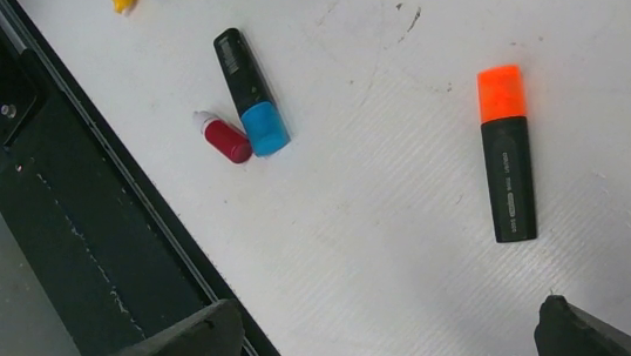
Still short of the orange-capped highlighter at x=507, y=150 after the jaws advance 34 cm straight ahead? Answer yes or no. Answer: no
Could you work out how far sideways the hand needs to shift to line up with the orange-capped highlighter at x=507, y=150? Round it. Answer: About 7 cm to the right.
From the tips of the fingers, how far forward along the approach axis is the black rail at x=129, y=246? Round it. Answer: 19 cm forward.
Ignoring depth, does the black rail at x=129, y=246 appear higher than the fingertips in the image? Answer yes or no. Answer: Yes.
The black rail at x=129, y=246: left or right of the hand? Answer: The black rail at x=129, y=246? left.
